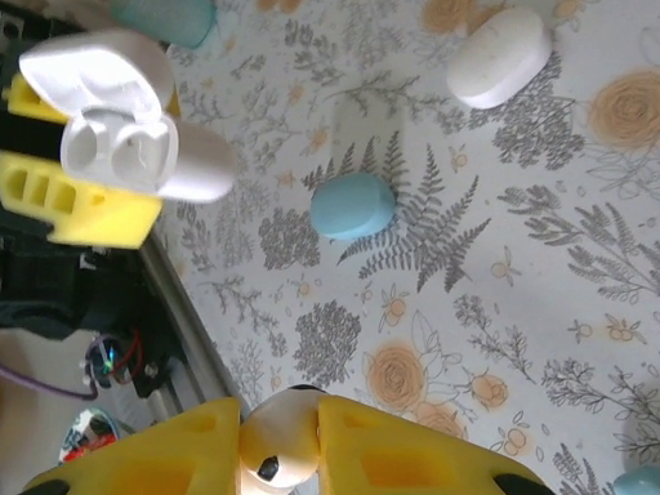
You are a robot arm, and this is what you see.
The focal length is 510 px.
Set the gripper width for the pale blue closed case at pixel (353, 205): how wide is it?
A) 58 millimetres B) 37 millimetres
A
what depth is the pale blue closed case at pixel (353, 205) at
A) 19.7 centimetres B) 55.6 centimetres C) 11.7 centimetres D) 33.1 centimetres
D
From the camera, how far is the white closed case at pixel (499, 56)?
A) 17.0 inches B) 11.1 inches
B
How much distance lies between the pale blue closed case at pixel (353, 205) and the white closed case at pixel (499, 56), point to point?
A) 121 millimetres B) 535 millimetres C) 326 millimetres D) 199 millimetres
A
